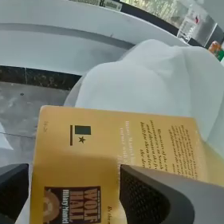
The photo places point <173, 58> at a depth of 11 inches.
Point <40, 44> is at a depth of 14 inches.
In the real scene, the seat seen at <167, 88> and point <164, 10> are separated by 32 inches, point to point.
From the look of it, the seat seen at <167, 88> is 9 inches from the camera.
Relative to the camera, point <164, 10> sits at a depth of 27 inches.
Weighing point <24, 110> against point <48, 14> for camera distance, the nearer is point <48, 14>.
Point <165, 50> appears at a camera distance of 12 inches.
